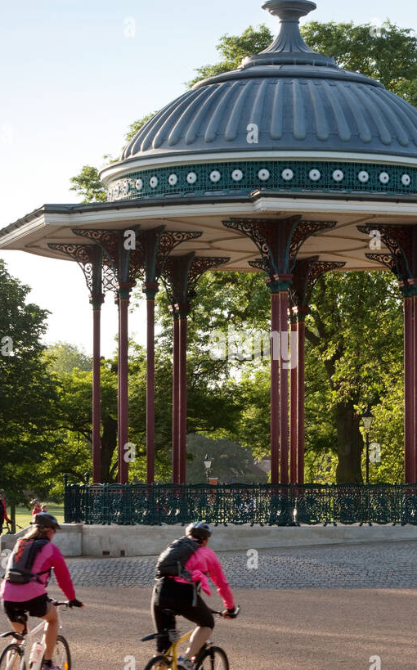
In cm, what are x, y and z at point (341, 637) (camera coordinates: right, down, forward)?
(155, 353, 1515)

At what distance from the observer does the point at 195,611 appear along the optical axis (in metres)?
11.1

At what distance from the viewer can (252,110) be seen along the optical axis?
29667 mm

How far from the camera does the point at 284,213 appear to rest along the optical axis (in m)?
27.0

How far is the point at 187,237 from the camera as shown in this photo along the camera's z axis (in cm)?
2975

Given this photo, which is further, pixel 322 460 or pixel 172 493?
pixel 322 460

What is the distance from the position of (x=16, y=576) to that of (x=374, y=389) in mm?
34506

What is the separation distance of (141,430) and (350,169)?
73.3 feet

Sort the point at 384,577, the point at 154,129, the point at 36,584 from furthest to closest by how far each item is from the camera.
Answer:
the point at 154,129 → the point at 384,577 → the point at 36,584

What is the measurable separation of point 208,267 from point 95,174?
18.9 metres

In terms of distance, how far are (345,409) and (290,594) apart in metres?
27.1

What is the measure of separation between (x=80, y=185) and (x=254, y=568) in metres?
31.6

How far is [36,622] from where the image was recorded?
17.8 metres

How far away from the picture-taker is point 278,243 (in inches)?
1086

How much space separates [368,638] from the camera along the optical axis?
49.6 ft

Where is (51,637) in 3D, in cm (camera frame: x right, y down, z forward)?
(-140, 269, 1163)

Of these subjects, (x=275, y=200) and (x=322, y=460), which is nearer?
(x=275, y=200)

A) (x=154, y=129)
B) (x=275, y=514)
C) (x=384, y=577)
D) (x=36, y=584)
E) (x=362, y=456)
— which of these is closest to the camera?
(x=36, y=584)

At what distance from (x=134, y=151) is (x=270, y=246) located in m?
4.87

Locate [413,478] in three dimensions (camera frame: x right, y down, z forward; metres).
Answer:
(4.40, 3.07, 27.92)

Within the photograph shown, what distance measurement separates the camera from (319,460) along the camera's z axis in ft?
177

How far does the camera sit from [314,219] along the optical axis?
27.5m

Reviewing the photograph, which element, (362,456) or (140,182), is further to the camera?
(362,456)
